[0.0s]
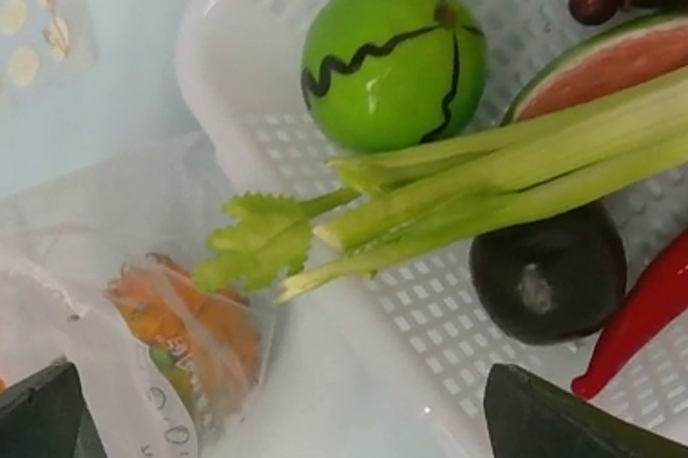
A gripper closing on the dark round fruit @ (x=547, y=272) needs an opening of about 0.060 meters.
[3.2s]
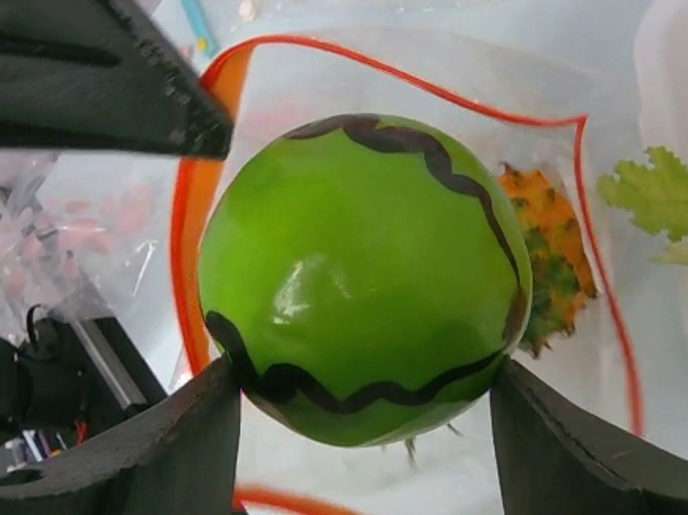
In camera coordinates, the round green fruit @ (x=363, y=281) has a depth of 0.125 meters.
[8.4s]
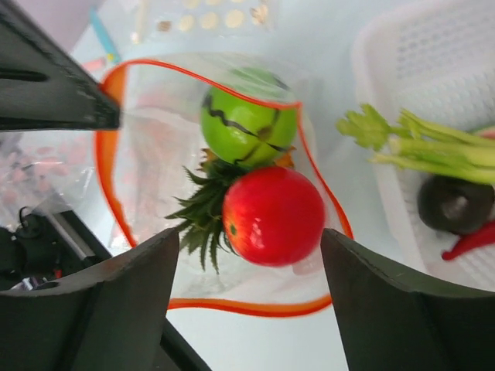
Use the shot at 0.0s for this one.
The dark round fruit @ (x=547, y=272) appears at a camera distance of 0.291 meters.
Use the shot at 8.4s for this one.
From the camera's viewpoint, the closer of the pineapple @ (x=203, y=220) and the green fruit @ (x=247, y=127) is the green fruit.
